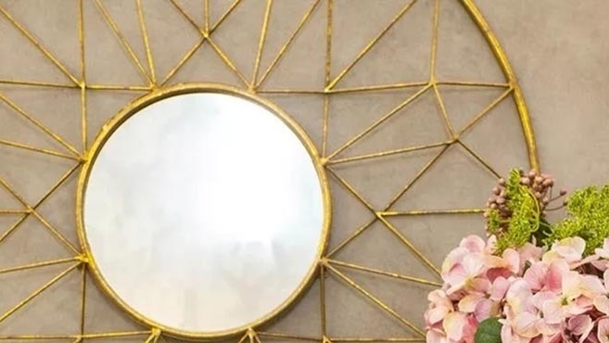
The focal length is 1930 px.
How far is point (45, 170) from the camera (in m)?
1.91
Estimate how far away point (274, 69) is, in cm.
192.3
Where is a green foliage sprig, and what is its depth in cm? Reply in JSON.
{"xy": [598, 210], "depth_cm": 167.0}
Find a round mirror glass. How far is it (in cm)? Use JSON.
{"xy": [205, 212], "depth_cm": 190.2}
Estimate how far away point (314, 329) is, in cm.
191.8
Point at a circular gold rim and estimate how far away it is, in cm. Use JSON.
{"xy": [136, 110], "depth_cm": 190.5}
